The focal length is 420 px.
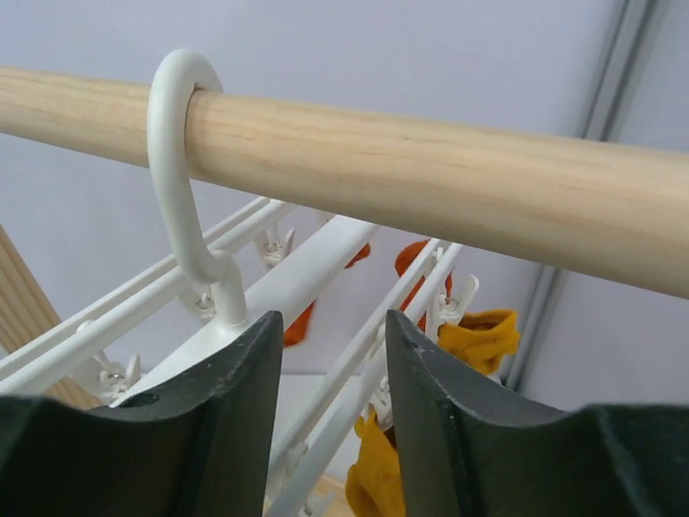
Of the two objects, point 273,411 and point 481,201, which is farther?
point 273,411

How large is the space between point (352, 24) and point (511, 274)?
1.273 ft

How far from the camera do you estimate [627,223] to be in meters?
0.082

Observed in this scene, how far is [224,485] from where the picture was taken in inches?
2.96

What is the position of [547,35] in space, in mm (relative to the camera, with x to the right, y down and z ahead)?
(205, -229, 421)

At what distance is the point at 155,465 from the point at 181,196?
3.32 inches

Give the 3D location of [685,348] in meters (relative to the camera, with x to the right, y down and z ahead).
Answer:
(0.308, 0.078, 0.377)

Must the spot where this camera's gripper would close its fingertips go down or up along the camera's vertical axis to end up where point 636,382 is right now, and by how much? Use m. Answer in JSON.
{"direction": "down", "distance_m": 0.109}

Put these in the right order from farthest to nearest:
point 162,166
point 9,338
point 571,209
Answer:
point 9,338 > point 162,166 > point 571,209

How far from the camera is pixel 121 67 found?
17.78 inches

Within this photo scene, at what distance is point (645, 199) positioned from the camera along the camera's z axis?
3.14 inches

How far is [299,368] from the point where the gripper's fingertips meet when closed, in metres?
0.619

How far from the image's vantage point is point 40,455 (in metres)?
0.034

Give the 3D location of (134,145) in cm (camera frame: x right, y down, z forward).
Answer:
(-6.6, -3.6, 13.1)

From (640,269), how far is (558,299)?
0.539 m

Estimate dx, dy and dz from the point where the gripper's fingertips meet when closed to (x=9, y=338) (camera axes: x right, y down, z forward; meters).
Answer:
(-0.284, 0.046, 0.209)

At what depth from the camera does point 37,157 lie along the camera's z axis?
51.0cm

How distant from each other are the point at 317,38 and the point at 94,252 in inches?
16.87

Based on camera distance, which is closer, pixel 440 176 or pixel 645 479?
pixel 645 479

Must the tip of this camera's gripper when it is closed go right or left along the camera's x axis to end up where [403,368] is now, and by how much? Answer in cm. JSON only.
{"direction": "right", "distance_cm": 1.9}

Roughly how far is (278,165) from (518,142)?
0.193 ft

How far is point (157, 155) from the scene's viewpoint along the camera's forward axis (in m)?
0.113

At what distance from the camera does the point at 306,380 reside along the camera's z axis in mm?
728

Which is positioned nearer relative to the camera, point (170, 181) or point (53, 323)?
point (170, 181)

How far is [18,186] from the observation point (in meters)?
0.536

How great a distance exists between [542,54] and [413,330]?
43.1cm

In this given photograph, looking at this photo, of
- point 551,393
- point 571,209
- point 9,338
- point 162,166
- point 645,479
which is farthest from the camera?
point 551,393
